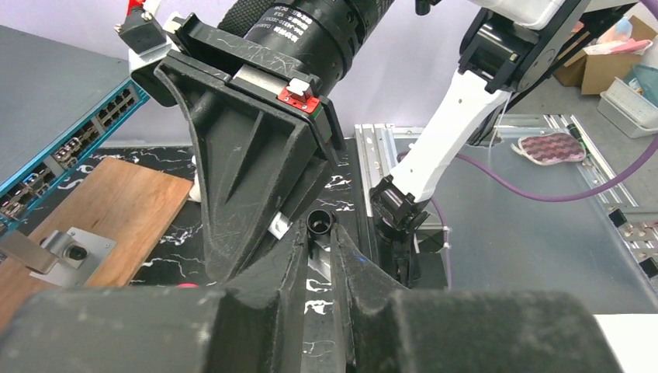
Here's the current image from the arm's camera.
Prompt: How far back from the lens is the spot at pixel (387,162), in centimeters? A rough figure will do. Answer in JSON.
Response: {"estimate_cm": 76}

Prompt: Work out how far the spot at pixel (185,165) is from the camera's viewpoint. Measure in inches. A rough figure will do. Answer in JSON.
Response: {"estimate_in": 29}

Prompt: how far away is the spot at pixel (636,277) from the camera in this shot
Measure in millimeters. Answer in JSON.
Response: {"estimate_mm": 609}

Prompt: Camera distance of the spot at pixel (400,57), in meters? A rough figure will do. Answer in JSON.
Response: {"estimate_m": 0.68}

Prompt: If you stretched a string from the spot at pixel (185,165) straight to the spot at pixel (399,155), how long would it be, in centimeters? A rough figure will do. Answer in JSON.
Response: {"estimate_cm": 48}

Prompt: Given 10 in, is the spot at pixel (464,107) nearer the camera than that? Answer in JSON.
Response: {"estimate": false}

